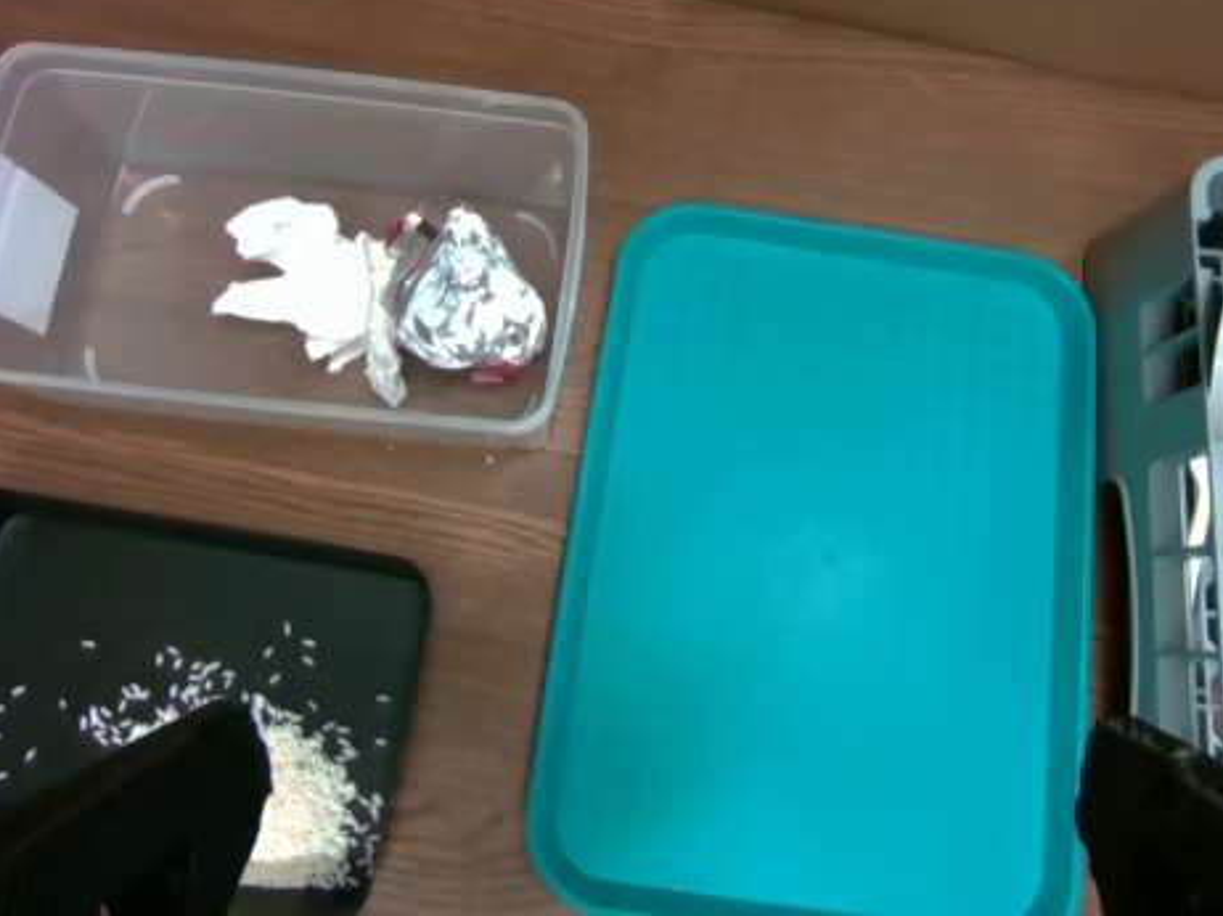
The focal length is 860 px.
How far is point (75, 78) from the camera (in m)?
0.460
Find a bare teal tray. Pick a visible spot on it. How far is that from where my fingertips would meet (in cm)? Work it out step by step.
Where the fingertips would meet: at (667, 747), depth ≈ 9.5 cm
Bare teal tray: at (811, 739), depth ≈ 48.6 cm
Ahead = object depth - fingertip depth = 48.6 - 9.5 = 39.1 cm
Right of the fingertips ≈ 7.7 cm
Down from the fingertips ≈ 13.4 cm
Total distance = √(ahead² + right² + down²) = √(39.1² + 7.7² + 13.4²) = 42.0 cm
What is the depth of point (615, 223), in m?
0.555
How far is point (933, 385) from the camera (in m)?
0.540
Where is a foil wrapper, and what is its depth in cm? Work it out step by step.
Position in the image: (469, 305)
Edges: (451, 211), (479, 378)
Size in pixels = √((479 - 451)² + (378 - 211)²) = 169 px
True size ≈ 9.8 cm
Distance = focal length × true size / size in pixels = 860 × 9.8 / 169 = 49.9 cm
